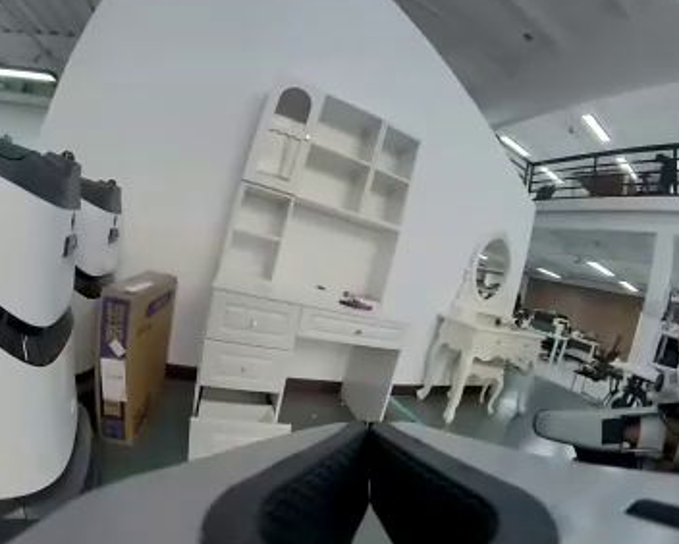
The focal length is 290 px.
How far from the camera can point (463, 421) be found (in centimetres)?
199.4

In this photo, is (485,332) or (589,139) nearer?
(485,332)

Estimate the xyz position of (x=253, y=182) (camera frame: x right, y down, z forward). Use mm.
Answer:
(-449, -468, 1473)

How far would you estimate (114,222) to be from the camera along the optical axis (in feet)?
3.965

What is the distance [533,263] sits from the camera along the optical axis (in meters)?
5.752

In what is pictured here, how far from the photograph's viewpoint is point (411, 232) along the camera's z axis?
2113 mm

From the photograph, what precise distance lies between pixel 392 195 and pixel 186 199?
1306mm

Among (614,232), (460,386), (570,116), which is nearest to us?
(460,386)

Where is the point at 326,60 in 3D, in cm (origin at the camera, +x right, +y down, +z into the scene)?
(-10.4, -141.2, 172.2)

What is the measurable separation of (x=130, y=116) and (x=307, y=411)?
6.775 feet

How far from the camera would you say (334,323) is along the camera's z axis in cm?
134.9

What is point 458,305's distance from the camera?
229.3cm

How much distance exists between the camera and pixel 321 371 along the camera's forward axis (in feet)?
6.653

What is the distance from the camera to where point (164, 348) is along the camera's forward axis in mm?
1502

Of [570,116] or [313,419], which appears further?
[570,116]

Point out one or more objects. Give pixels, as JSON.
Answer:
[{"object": "open drawer", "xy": [232, 421]}]

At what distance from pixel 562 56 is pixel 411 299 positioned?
5175 mm

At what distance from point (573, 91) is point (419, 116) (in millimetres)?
3841
